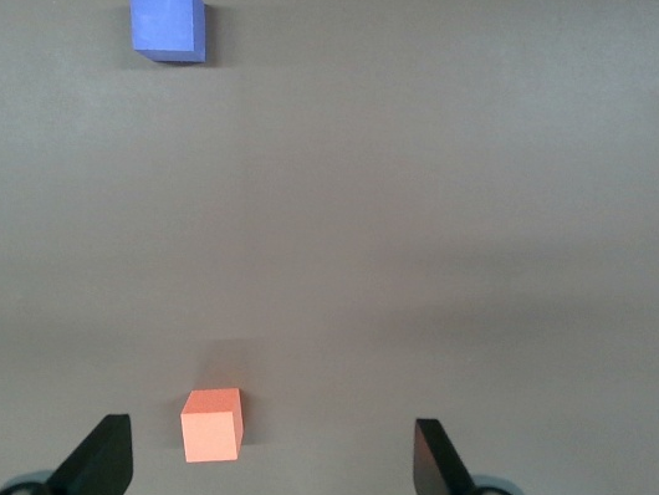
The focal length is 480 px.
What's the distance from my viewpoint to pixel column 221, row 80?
20.6 inches.
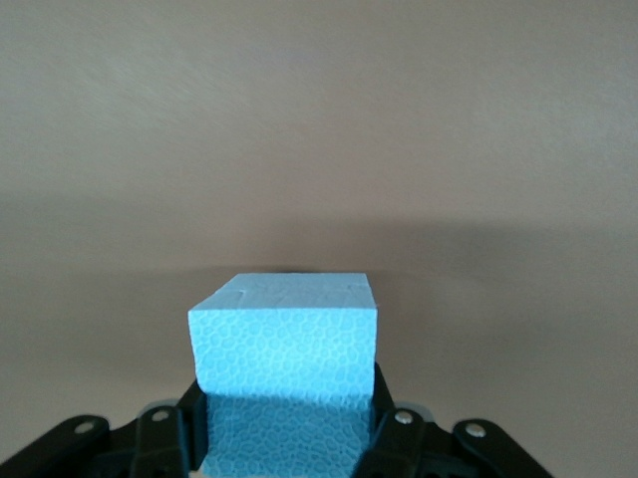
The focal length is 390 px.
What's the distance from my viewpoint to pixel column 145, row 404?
9.1 inches.
